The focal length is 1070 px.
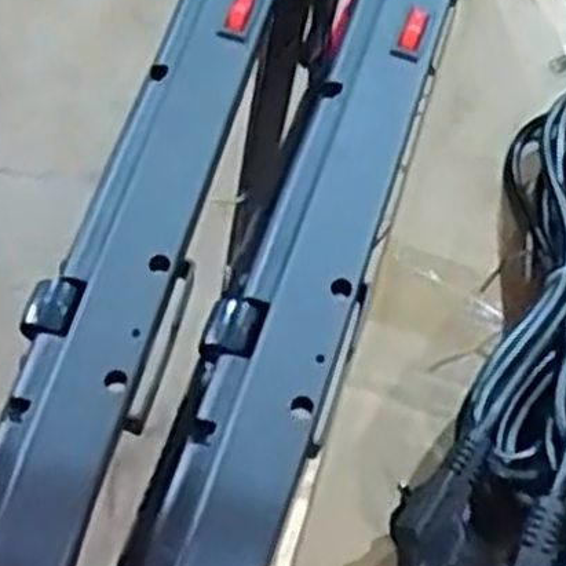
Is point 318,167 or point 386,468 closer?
point 318,167

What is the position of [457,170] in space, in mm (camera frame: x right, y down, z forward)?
(96, -62, 587)

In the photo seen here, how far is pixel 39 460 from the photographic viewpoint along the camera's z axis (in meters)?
0.387

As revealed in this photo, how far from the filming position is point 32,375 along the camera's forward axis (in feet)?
1.300

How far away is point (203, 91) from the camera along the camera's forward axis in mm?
456

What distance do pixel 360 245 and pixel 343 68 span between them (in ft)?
0.285

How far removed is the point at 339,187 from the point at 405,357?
13.7 cm

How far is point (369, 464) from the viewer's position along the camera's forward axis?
51.1cm

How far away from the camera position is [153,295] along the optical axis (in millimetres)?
416

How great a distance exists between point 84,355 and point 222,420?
0.187 feet

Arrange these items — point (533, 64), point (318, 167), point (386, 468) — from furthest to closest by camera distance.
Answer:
point (533, 64)
point (386, 468)
point (318, 167)

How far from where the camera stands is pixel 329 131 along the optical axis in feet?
1.450

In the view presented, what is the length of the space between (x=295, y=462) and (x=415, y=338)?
0.174m

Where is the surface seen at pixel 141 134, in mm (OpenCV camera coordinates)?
(-59, -63, 449)

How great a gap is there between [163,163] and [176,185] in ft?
0.040

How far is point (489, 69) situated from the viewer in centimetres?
61.1

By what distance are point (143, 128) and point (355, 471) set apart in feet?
0.615

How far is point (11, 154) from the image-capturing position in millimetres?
1748

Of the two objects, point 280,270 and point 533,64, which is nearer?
point 280,270

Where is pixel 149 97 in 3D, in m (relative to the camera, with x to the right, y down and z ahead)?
(-0.057, -0.080, 0.458)

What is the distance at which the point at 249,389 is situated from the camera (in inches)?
15.35

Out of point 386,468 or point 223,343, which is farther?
point 386,468

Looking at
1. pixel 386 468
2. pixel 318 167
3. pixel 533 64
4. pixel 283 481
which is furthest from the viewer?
pixel 533 64
